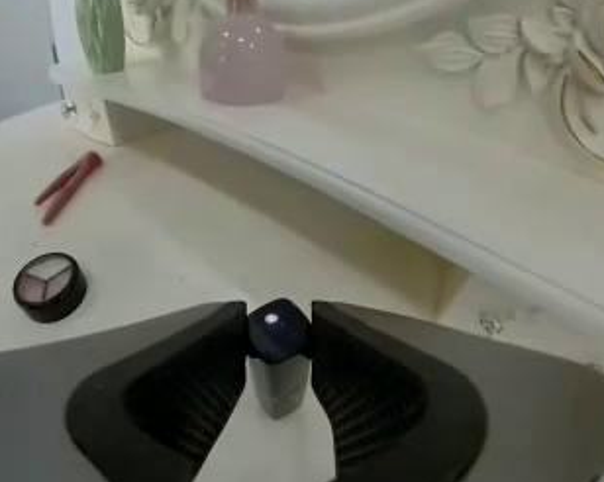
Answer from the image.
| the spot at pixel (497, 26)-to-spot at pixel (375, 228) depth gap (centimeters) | 12 |
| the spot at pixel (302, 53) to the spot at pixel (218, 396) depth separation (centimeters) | 13 |
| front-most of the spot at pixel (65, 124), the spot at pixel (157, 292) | spot at pixel (157, 292) |
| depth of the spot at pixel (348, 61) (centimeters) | 21 |
